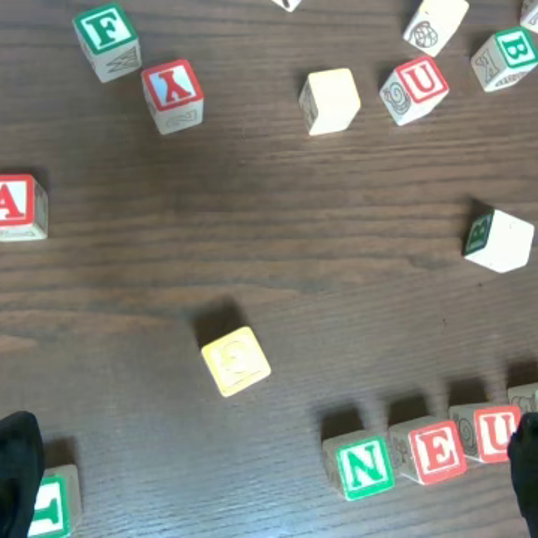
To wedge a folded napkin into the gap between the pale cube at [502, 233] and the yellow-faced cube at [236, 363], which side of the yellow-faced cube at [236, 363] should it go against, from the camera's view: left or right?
right
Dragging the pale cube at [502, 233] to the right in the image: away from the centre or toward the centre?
away from the centre
